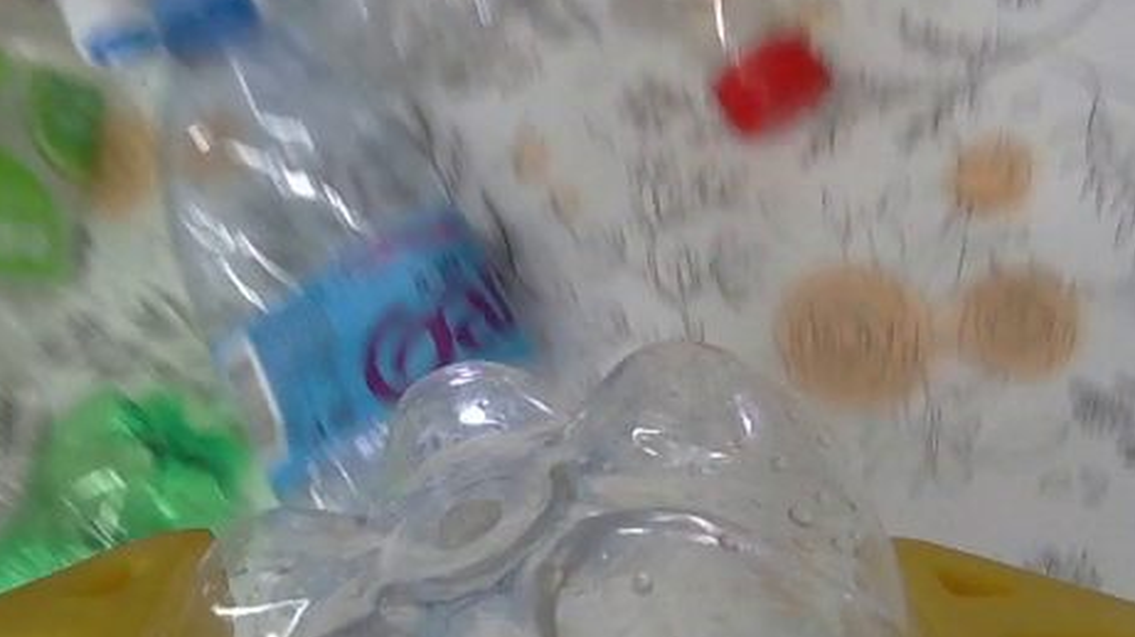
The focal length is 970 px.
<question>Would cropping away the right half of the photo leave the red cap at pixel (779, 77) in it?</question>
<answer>no</answer>
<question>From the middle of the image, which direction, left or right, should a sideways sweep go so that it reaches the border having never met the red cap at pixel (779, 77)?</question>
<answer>left</answer>
